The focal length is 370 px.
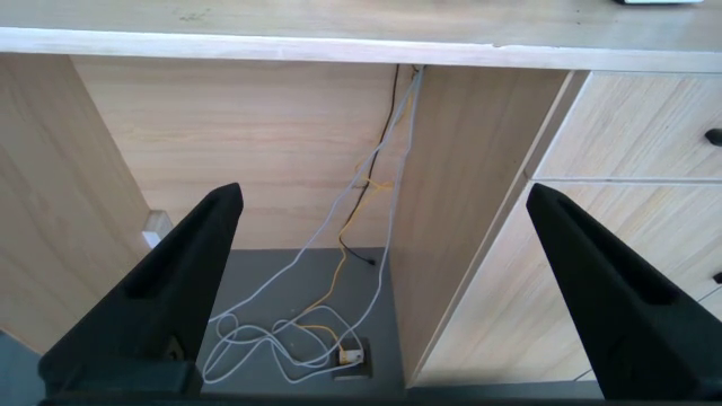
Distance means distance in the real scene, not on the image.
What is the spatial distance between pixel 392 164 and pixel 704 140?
0.689 m

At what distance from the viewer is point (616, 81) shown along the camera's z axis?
32.0cm

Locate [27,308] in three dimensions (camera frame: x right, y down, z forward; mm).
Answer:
(-604, 177, 678)

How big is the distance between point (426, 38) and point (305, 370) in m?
0.974

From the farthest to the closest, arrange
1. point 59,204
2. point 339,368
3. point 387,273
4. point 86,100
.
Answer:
1. point 387,273
2. point 339,368
3. point 86,100
4. point 59,204

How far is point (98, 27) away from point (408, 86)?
2.139ft

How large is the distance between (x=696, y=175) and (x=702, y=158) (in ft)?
0.090

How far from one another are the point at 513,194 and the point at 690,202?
0.215 m

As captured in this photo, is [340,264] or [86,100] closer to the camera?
[86,100]

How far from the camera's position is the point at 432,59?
29.1 centimetres

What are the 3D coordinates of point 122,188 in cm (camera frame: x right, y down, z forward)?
(-61.0, -5.5, 95.3)

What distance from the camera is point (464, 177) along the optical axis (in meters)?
0.587

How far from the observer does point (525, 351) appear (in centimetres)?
79.3

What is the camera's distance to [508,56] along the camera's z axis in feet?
0.968

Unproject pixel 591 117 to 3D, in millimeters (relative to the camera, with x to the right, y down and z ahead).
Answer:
(213, -86, 347)

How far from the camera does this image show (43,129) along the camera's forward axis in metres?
0.706

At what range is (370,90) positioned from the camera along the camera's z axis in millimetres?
856

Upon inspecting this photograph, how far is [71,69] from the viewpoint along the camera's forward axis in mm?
781

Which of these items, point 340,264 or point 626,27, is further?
point 340,264

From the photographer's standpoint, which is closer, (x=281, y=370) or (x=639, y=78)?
(x=639, y=78)

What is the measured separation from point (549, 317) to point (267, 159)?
743mm

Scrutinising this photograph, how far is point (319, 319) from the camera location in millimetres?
1129

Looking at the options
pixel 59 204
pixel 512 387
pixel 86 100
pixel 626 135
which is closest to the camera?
pixel 626 135
